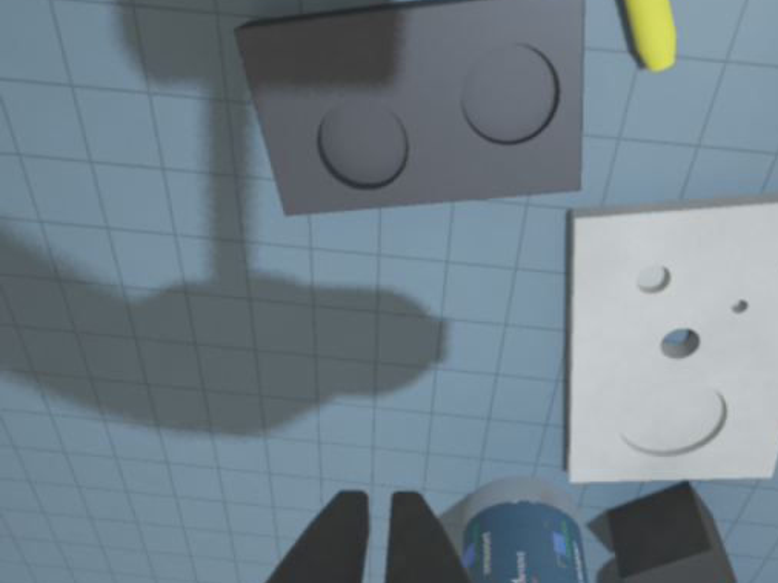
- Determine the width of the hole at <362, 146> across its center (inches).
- approximately 1 inch
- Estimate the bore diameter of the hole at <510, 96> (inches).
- approximately 1 inch
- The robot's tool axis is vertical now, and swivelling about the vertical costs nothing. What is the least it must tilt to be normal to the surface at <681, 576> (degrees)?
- approximately 0 degrees
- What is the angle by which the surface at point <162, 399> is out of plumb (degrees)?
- approximately 90 degrees
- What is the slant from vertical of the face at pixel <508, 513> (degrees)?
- approximately 0 degrees
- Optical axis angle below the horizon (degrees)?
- approximately 58 degrees
